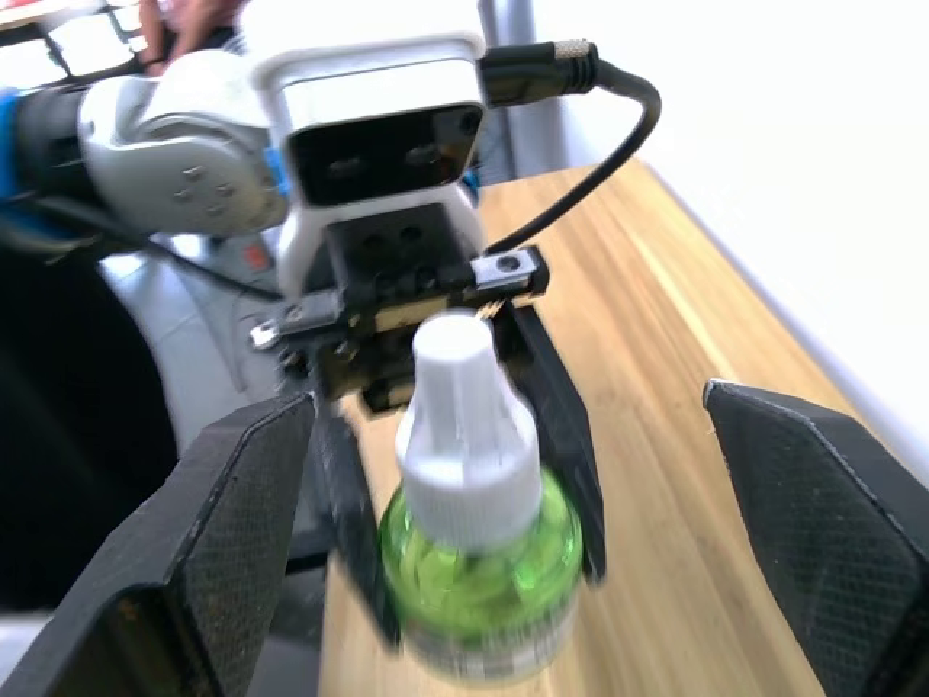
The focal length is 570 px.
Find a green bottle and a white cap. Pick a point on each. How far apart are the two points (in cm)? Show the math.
Green bottle: pixel (479, 526), depth ~ 10.4 cm
White cap: pixel (466, 436), depth ~ 9.6 cm
Difference across the image ~ 1.8 cm
Depth difference = 10.4 - 9.6 = 0.8 cm
Distance = sqrt(difference across the image**2 + depth difference**2) = sqrt(1.8**2 + 0.8**2) = 2.0 cm
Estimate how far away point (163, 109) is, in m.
0.20
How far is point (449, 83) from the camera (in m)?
0.11
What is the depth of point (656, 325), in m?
0.38
